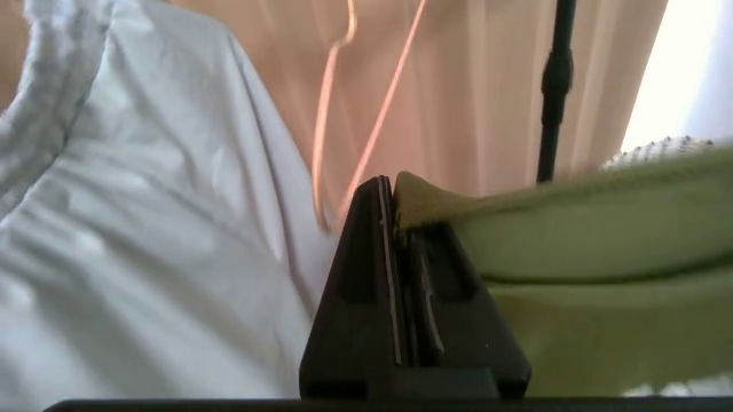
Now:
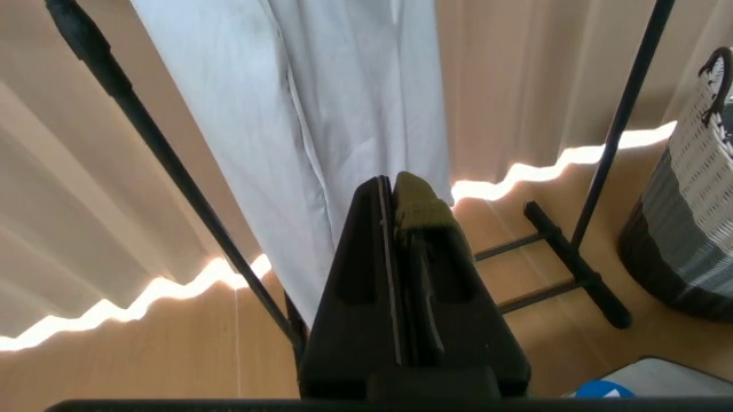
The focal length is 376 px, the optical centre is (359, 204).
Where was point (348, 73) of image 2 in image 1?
[215, 371]
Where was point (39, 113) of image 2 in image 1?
out of view
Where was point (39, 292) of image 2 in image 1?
out of view
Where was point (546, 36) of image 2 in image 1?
[444, 161]
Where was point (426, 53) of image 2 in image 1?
[320, 249]
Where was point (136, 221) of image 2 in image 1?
out of view
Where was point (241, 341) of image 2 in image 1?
out of view
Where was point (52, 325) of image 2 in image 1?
out of view
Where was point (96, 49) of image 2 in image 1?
moved
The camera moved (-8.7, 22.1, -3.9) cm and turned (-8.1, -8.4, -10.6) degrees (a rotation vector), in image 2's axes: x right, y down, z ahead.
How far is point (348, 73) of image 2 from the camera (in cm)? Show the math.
Same point in image 1: (215, 371)
Lens distortion: small
With the camera's turn undone = (215, 371) rotated by (8.1, 8.4, 10.6) degrees = (259, 284)
Shift in y = 284 - 73 = 211 px
Pixels from centre = 284 - 204 = 80 px
Depth = (focal length * move down - pixels from centre * move ahead) / shift = (376 * 22.1 - 80 * (-3.9)) / 211 = (8309.6 - (-312)) / 211 = 8621.6 / 211 = 40.9 cm
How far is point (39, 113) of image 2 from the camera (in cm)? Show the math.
Same point in image 1: out of view, so can't triangulate
Estimated depth ~ 70.8 cm
